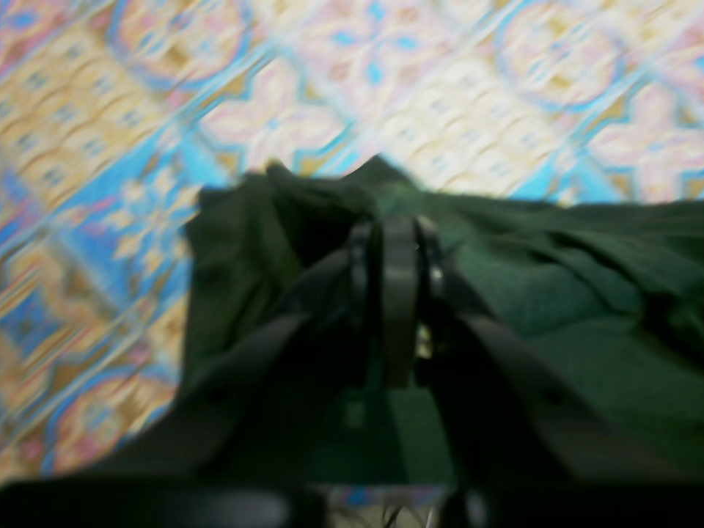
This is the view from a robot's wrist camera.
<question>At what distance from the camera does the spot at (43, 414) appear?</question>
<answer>0.233 metres</answer>
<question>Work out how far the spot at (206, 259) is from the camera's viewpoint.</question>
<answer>0.229 metres</answer>
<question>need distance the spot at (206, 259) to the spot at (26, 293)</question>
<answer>0.106 metres</answer>
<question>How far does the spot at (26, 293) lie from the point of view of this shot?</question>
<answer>0.243 metres</answer>
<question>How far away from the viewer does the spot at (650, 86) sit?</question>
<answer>0.252 metres</answer>
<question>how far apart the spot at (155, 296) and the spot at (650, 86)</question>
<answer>0.345 metres</answer>
